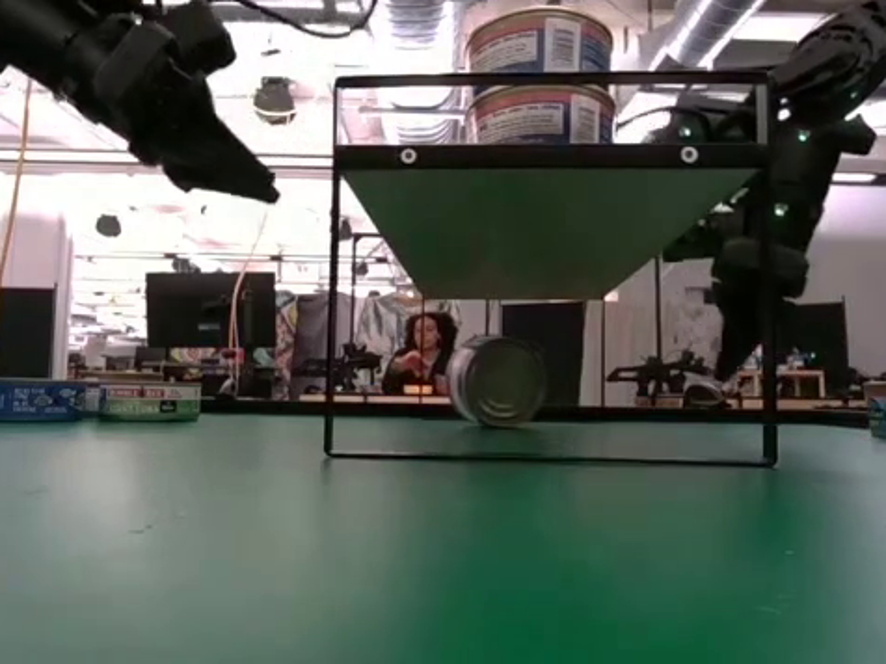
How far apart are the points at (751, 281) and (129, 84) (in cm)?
42.5
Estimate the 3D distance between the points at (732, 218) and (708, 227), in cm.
2.0
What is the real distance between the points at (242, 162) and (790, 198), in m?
0.402
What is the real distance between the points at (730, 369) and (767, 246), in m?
0.107
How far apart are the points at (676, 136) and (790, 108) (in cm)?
9.2
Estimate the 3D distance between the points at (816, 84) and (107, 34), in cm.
50.5
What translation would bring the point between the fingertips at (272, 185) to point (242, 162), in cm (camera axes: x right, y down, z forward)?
-1.2, -0.8, -3.0
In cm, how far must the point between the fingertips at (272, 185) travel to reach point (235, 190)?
3.5
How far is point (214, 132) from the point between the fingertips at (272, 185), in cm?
5.3
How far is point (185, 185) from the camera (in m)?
0.472
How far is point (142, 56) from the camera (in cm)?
34.5
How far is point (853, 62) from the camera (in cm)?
44.0
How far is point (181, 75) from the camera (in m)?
0.387
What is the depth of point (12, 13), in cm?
39.5
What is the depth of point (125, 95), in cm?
34.2
